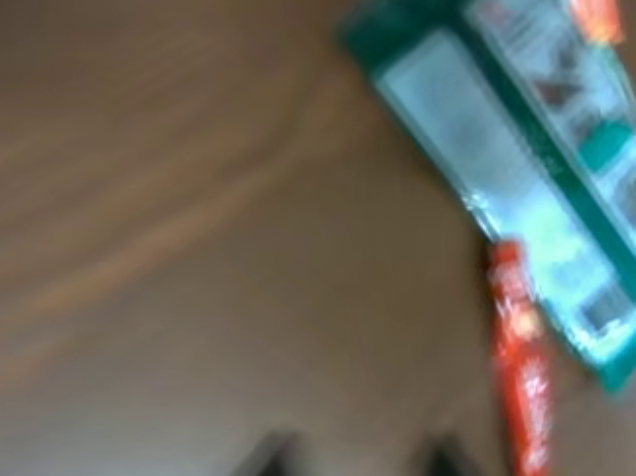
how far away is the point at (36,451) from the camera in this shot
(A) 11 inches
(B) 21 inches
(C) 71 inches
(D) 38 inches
A

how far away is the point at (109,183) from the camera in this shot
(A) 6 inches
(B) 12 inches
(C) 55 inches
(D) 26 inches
B

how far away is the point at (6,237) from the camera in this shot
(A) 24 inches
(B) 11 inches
B

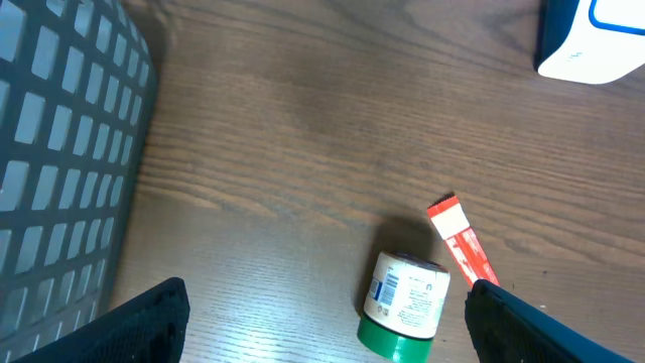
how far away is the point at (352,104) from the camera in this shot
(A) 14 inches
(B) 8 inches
A

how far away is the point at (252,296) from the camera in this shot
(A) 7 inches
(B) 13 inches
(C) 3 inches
B

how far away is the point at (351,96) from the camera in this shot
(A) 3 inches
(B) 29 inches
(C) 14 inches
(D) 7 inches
C

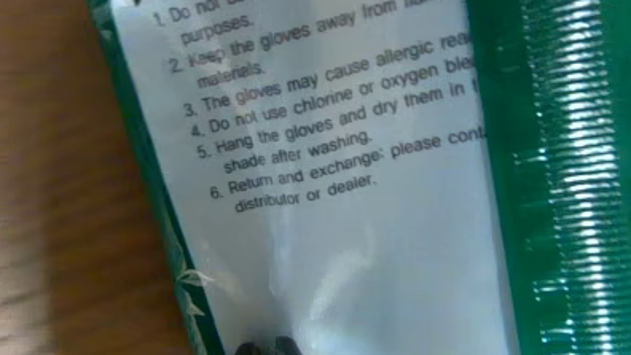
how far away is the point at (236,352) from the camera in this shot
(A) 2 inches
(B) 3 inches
B

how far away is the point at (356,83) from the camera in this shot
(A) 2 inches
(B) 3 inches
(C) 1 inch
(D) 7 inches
B

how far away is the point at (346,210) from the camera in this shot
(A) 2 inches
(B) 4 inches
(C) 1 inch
B

